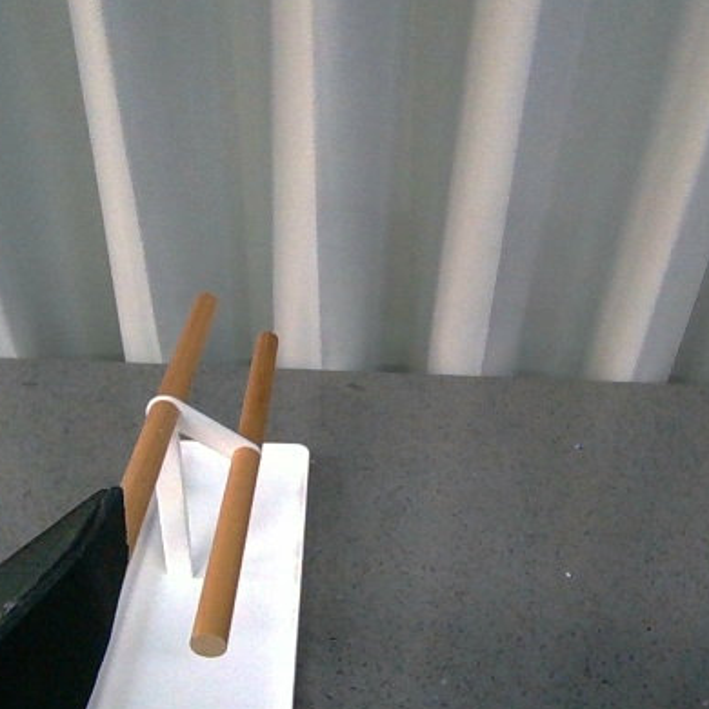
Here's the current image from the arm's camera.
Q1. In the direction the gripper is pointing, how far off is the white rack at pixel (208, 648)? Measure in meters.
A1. 0.115m

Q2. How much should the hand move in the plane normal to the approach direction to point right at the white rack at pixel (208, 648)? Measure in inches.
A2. Left by 2.6in and down by 6.7in

